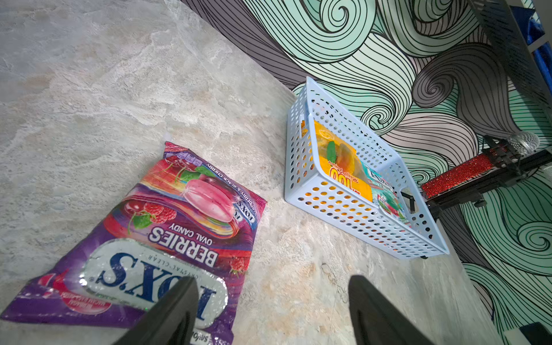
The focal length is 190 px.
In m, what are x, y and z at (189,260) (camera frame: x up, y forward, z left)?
(-0.062, 0.149, 0.065)

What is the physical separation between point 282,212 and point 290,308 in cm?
11.0

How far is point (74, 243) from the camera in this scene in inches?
5.57

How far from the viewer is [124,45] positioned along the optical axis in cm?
26.3

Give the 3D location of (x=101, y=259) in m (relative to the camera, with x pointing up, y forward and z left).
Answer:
(-0.051, 0.125, 0.111)

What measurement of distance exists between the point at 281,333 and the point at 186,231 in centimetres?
13.8

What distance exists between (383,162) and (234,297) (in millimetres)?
523

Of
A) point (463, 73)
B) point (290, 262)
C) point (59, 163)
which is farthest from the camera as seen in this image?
point (463, 73)

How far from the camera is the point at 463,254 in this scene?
2.260 feet

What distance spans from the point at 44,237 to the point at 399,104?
2.405ft

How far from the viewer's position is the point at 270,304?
20.3 centimetres

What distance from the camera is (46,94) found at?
180mm

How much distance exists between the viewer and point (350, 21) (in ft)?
1.48

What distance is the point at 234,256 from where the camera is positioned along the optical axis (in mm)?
172

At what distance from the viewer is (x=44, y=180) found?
5.88 inches

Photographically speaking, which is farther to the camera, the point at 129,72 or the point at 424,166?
the point at 424,166

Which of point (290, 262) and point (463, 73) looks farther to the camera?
point (463, 73)
